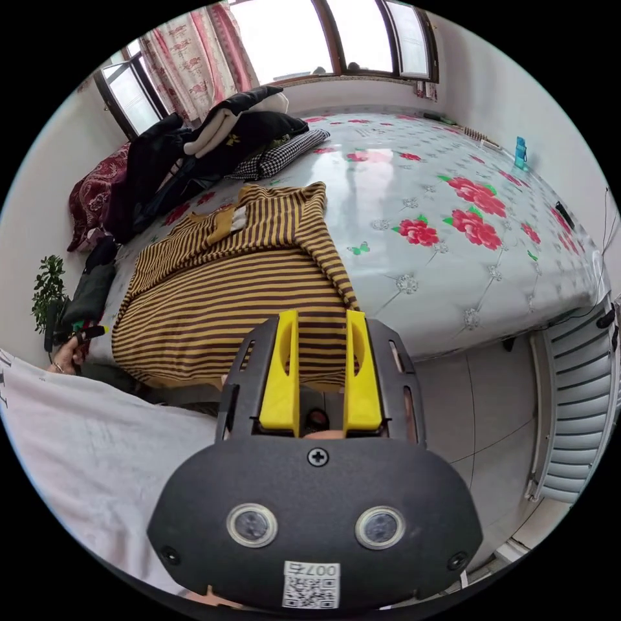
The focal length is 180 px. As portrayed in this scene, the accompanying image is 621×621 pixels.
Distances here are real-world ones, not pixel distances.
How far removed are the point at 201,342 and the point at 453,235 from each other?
1.338 feet

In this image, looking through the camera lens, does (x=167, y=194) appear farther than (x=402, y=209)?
Yes

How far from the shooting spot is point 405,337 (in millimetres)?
190

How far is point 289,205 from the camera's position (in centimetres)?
29.4

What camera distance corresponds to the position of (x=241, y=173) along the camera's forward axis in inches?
15.91

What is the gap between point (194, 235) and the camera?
11.90 inches

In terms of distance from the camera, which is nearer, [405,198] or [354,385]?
[354,385]

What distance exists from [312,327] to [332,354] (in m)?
0.04

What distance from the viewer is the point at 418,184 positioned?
0.953 ft

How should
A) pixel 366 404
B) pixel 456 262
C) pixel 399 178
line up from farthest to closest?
pixel 399 178 > pixel 456 262 > pixel 366 404

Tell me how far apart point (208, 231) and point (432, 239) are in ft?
1.31

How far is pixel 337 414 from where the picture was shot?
0.70 meters

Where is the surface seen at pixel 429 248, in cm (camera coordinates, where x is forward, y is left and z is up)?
(22.1, -17.2, 9.8)

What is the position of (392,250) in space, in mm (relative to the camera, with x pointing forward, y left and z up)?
(228, -113, 91)

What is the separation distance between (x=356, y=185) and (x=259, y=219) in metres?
0.21

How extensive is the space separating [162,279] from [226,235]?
0.18 m

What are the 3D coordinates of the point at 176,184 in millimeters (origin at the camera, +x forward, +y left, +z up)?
(400, 444, 433)

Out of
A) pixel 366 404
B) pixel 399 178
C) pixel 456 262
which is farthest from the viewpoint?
pixel 399 178

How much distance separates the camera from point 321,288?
208mm

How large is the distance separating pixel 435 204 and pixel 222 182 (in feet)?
2.04

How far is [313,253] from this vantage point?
0.728 ft

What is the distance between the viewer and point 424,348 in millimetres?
195
